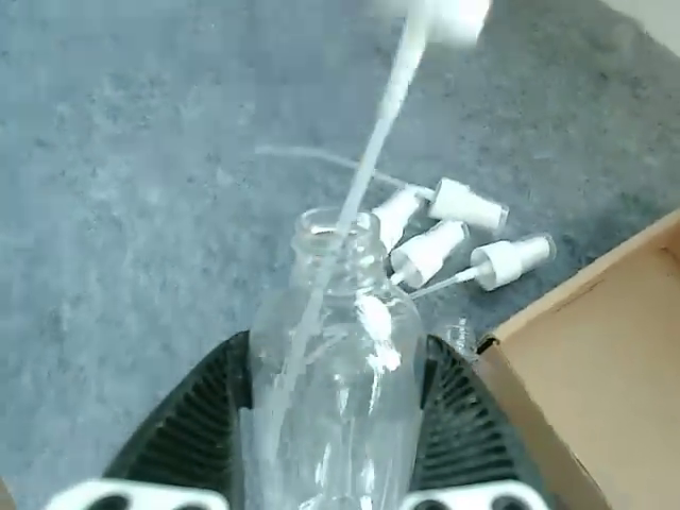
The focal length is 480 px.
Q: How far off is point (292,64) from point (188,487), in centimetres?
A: 29.5 centimetres
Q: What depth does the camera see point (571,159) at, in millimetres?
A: 307 millimetres
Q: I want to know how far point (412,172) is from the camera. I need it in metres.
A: 0.289 metres
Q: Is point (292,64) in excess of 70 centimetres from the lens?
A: no
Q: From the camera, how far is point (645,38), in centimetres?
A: 37.7 centimetres
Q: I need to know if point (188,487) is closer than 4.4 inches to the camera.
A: yes
